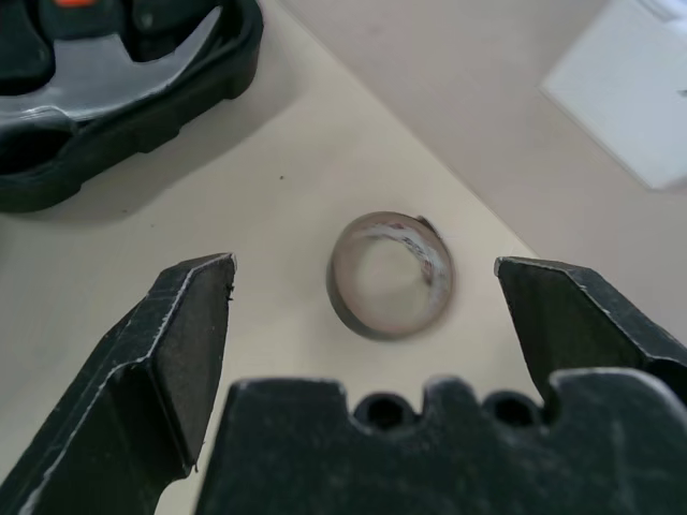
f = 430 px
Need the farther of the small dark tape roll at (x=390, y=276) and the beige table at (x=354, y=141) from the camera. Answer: the beige table
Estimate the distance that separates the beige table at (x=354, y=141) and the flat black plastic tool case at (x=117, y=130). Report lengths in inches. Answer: 3.9 inches
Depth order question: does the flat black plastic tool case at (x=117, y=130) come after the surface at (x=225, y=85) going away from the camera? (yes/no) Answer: no
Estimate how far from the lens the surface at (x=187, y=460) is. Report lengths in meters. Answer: 0.068 meters
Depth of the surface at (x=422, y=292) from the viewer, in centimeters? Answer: 16.5 centimeters
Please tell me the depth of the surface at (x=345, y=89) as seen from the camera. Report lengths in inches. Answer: 8.1 inches
